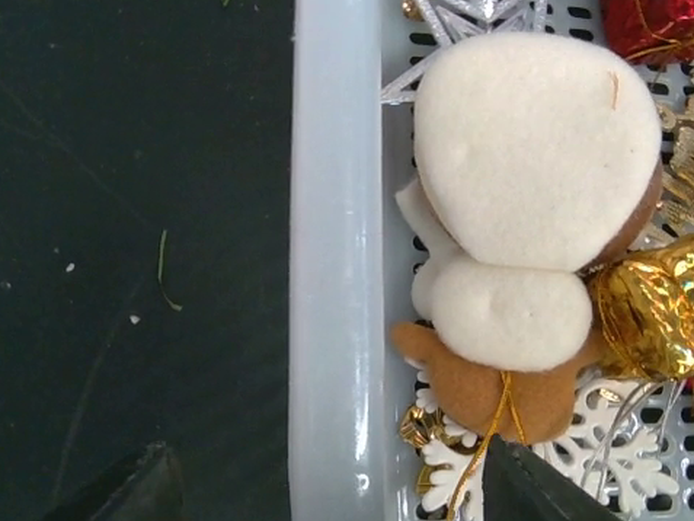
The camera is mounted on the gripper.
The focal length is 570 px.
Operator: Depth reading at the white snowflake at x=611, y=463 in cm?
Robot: 17.9 cm
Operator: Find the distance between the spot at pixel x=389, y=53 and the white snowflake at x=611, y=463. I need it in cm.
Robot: 15.6 cm
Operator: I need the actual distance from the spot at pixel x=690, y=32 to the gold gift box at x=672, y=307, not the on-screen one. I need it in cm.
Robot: 10.4 cm
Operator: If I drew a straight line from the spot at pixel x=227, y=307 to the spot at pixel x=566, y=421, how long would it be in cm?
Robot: 11.0 cm
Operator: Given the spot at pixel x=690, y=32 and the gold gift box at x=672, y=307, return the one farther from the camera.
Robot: the spot at pixel x=690, y=32
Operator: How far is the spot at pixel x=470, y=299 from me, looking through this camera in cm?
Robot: 16.8 cm
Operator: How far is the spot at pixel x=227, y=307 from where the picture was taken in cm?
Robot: 18.3 cm
